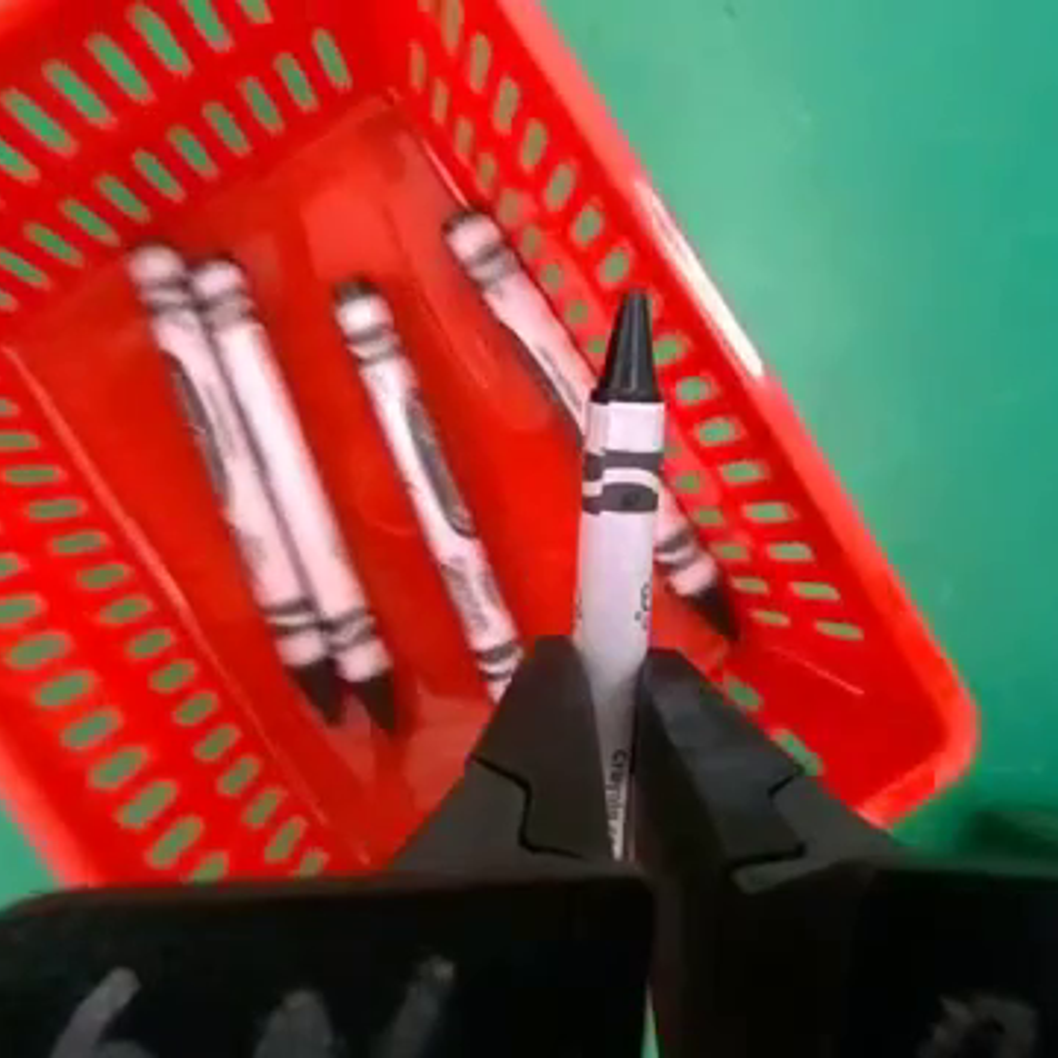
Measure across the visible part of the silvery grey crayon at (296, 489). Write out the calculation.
True size: about 8.9 cm
Edge pixels: (209, 259), (389, 731)
Size in pixels = sqrt((389 - 209)^2 + (731 - 259)^2) = 505 px
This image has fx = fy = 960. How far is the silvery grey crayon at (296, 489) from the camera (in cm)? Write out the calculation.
Distance from the camera = focal length * true size / size in pixels = 960 * 8.9 / 505 = 16.9 cm
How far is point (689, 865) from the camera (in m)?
0.071
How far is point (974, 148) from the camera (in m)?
0.175
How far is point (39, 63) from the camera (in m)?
0.127
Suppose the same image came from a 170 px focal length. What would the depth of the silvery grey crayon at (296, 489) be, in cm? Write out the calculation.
Distance from the camera = focal length * true size / size in pixels = 170 * 8.9 / 505 = 3.0 cm
